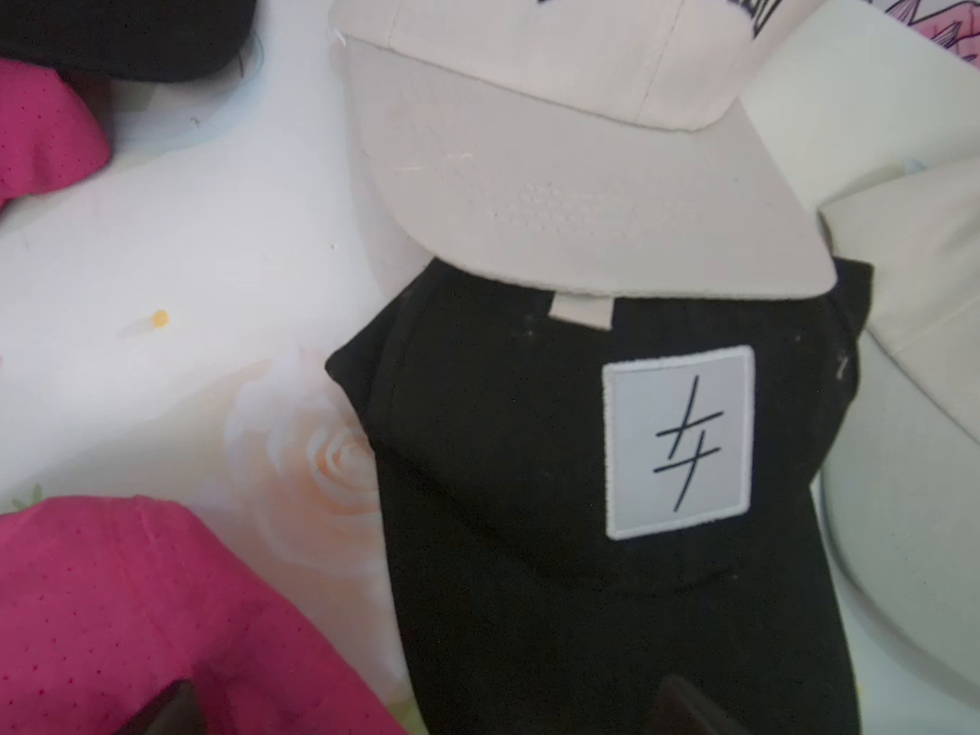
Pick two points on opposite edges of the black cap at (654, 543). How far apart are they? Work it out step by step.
Actual size ≈ 16.2 cm
Opposite edges: (386, 543), (821, 544)
Size in the image = sqrt((821 - 386)^2 + (544 - 543)^2) = 435 px
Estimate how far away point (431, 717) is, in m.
0.151
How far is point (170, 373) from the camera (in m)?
0.168
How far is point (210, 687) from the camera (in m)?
0.092
